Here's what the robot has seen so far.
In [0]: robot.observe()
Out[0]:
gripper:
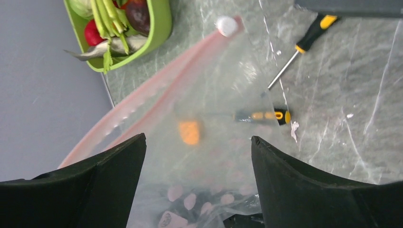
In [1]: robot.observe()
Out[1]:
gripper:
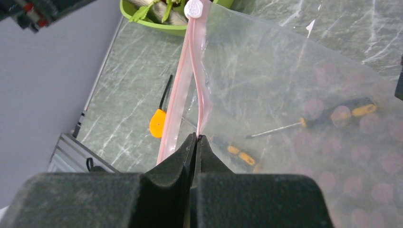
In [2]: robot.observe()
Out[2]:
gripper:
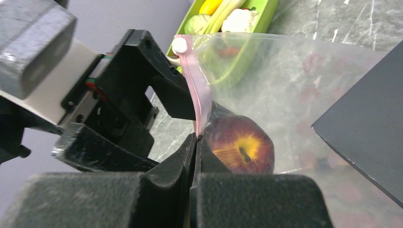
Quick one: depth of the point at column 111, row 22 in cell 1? Around 63.8 cm
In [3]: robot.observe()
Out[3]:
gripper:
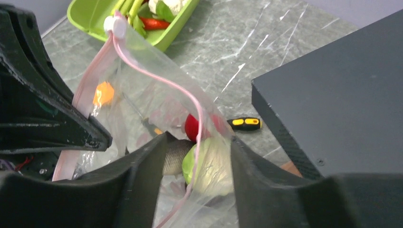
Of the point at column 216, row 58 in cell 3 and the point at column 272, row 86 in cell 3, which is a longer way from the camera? The point at column 216, row 58 in cell 3
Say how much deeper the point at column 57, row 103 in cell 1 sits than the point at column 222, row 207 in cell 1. Around 55.6 cm
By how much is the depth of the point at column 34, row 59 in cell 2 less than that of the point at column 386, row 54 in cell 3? 10.5 cm
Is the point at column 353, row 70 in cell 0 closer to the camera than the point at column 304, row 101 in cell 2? Yes
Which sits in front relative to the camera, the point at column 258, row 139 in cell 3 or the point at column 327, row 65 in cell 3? The point at column 327, row 65 in cell 3
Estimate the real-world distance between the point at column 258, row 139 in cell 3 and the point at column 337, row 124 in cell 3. Around 28.5 cm
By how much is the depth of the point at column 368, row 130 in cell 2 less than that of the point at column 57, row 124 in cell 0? 44.8 cm
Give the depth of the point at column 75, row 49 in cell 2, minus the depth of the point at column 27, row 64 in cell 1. -36.8 cm
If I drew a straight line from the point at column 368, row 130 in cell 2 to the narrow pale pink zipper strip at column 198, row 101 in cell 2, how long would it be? Around 10.7 cm
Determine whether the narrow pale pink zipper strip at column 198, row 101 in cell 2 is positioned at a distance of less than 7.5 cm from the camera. No
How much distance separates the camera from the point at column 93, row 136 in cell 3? Around 17.5 cm
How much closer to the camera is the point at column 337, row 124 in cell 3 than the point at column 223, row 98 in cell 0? 24.1 cm
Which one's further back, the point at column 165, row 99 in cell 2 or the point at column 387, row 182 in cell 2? The point at column 165, row 99 in cell 2
